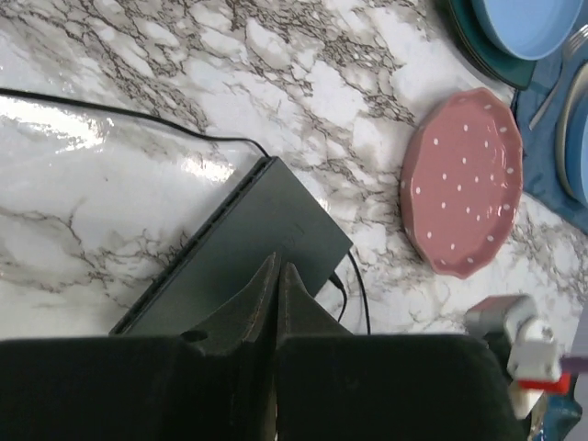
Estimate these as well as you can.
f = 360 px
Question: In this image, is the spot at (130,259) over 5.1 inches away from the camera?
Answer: yes

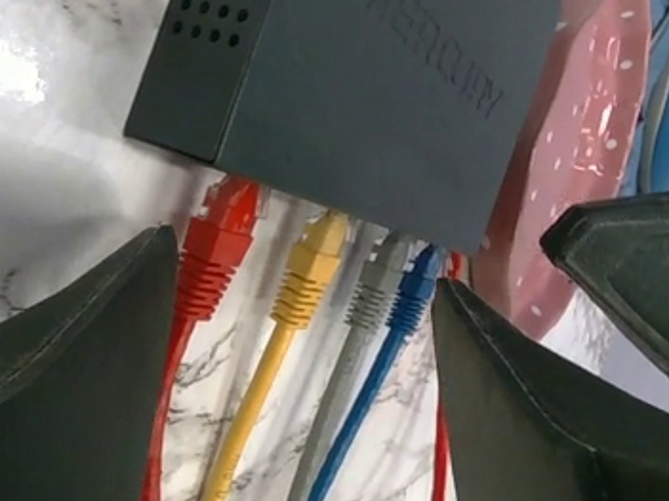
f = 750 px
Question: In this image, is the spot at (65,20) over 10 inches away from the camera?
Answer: no

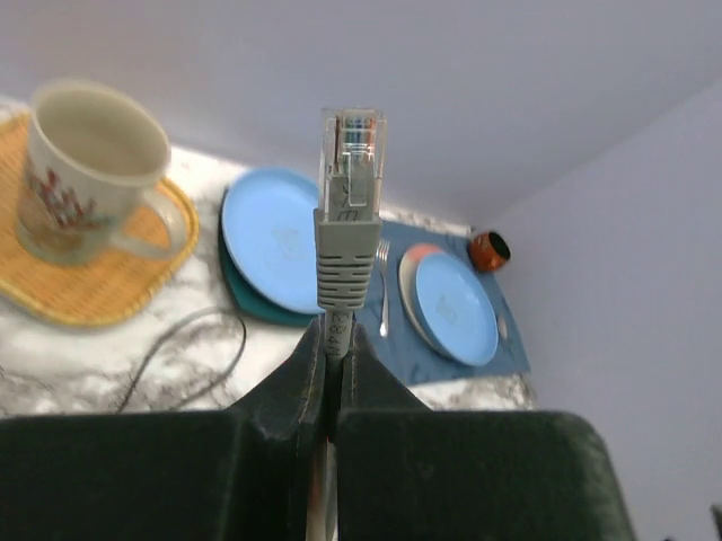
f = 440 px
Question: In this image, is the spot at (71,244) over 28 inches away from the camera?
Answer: no

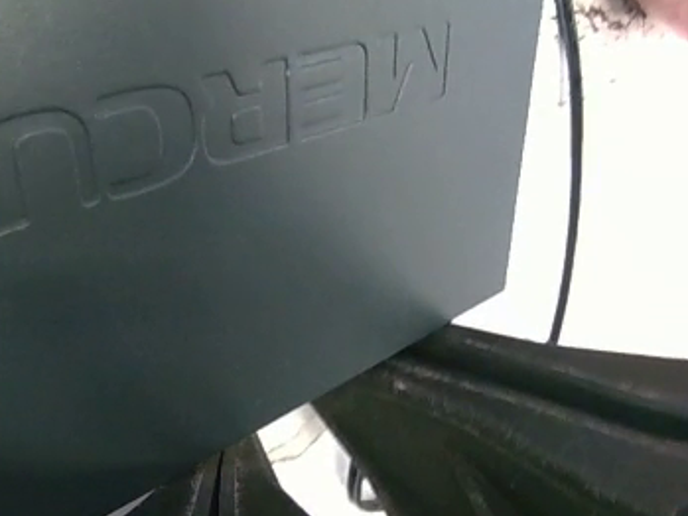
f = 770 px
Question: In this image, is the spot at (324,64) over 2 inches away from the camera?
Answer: yes

